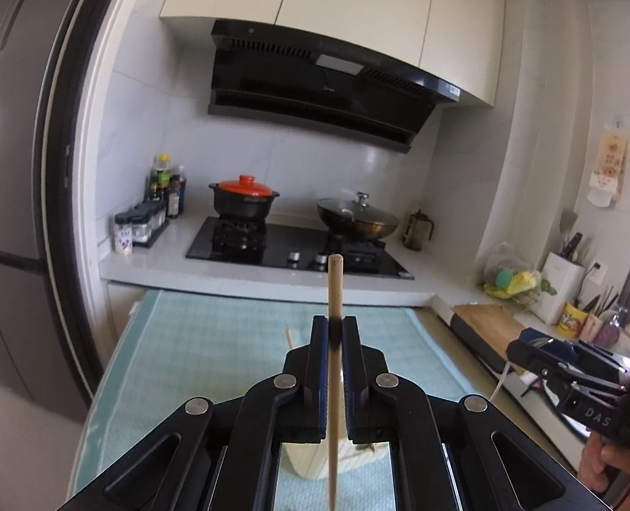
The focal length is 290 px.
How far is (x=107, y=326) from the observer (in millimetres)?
667

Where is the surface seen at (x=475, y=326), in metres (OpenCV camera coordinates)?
(0.437, 0.198, 0.678)

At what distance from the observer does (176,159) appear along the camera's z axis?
42.13 inches

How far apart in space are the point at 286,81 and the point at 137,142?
566 mm

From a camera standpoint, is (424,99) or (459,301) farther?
(424,99)

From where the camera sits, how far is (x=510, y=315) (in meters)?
0.762

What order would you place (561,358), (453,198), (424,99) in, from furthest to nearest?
(453,198)
(424,99)
(561,358)

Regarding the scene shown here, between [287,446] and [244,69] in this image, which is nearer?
[287,446]

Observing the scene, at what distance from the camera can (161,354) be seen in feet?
1.586

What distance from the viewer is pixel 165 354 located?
49.0 cm

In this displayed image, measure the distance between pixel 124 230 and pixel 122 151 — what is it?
0.243m

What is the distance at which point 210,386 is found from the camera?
452 mm

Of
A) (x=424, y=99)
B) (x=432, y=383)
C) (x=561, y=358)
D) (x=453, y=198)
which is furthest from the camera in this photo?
(x=453, y=198)

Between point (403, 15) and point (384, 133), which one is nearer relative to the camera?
point (403, 15)

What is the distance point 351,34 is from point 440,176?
2.578 ft

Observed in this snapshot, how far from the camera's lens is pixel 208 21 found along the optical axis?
2.024 feet

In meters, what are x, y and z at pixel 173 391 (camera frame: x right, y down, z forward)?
(-0.249, 0.236, 0.413)

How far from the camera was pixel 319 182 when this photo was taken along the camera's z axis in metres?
1.249

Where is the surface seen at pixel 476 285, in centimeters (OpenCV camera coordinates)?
(63.7, 12.3, 99.8)

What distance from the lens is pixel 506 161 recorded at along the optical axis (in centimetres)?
84.2

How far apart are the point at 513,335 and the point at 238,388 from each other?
0.716 meters

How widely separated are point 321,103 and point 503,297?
100.4cm

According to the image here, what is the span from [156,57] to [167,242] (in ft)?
2.083
